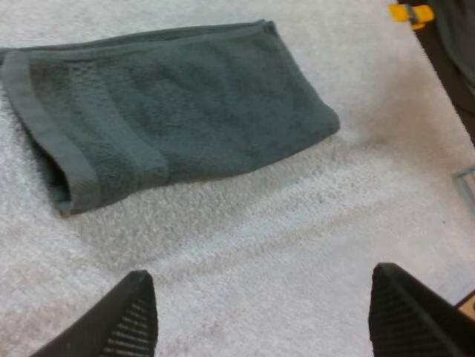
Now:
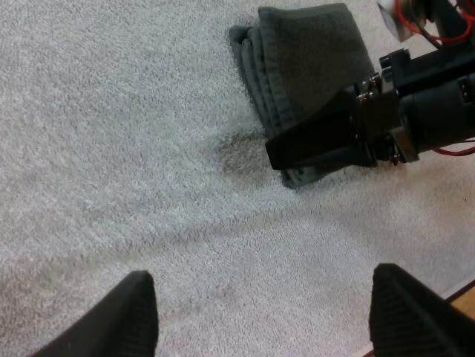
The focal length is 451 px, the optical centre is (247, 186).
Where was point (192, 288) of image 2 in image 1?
[179, 329]
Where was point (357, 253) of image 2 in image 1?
[341, 282]
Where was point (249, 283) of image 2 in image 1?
[235, 320]
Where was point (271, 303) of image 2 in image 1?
[259, 338]
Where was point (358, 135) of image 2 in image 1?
moved
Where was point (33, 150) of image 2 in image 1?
[16, 206]
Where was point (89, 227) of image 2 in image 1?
[73, 276]
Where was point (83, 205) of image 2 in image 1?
[66, 255]
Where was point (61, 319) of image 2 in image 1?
out of view
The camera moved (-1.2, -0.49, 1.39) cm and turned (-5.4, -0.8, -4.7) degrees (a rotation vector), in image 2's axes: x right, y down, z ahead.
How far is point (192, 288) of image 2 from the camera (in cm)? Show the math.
Match in image 1: (179, 329)
Lens distortion: small
With the camera's turn undone = (179, 329) rotated by (5.4, 0.8, 4.7) degrees = (178, 278)
Parallax in x = 178 - 192 = -14 px
Pixels from centre = 178 - 247 = -69 px
Depth = (focal length * move right - pixels from centre * move ahead) / parallax = (451 * (-1.2) - (-69) * 1.39) / (-14) = (-541.2 - (-95.91)) / (-14) = -445.29 / (-14) = 31.8 cm
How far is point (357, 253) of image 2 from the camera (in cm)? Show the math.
Match in image 1: (341, 282)
Lens distortion: small
With the camera's turn undone = (341, 282) rotated by (5.4, 0.8, 4.7) degrees = (340, 246)
Parallax in x = 340 - 357 = -17 px
Pixels from centre = 340 - 247 = 93 px
Depth = (focal length * move right - pixels from centre * move ahead) / parallax = (451 * (-1.2) - 93 * 1.39) / (-17) = (-541.2 - 129.27) / (-17) = -670.47 / (-17) = 39.4 cm
